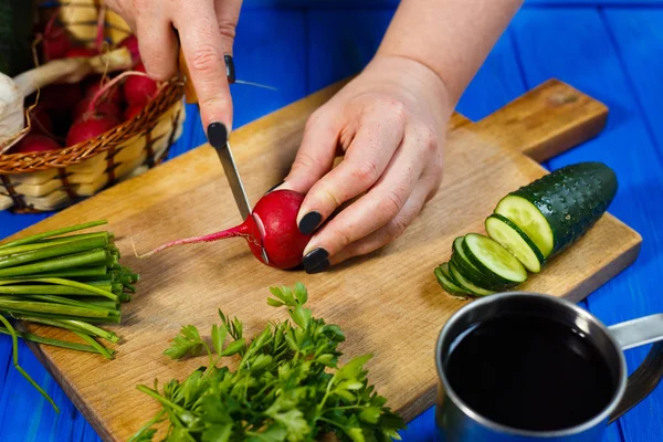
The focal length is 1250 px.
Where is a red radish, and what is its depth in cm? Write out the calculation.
Position in the image: (272, 228)
Edges: (139, 256), (309, 234)
Size in the image = sqrt((309 - 139)^2 + (256 - 234)^2) = 171 px
Physical size ≈ 10.9 cm
Distance = focal length * physical size / size in the image = 1250 * 10.9 / 171 = 79.7 cm
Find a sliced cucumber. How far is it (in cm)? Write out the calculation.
Position in the image: (561, 204)
Edges: (517, 225), (616, 178)
Size in the image = sqrt((616 - 517)^2 + (225 - 178)^2) = 110 px
Physical size ≈ 7.0 cm
Distance = focal length * physical size / size in the image = 1250 * 7.0 / 110 = 79.5 cm
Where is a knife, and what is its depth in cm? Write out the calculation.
Position in the image: (227, 153)
Edges: (180, 49), (266, 263)
Size in the image = sqrt((266 - 180)^2 + (263 - 49)^2) = 231 px
Physical size ≈ 14.5 cm
Distance = focal length * physical size / size in the image = 1250 * 14.5 / 231 = 78.5 cm
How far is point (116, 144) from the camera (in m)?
0.856
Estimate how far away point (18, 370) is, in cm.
79.9
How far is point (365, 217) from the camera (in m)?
0.786
